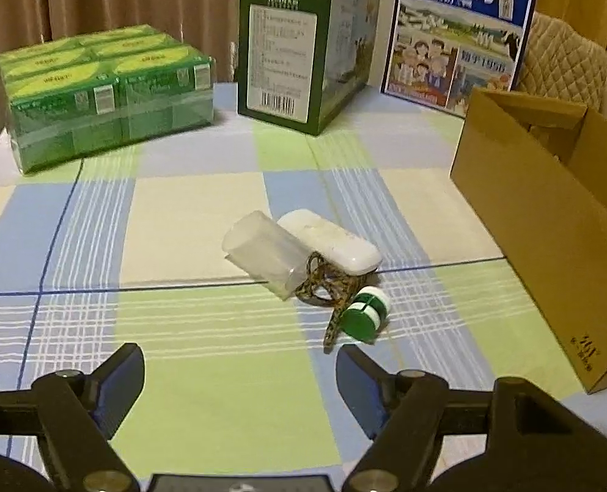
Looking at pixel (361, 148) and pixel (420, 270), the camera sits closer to pixel (420, 270).
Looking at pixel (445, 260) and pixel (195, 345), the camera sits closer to pixel (195, 345).
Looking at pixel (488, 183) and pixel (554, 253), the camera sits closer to pixel (554, 253).
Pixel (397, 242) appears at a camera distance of 46 cm.
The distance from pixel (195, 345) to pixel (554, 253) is 33 cm.
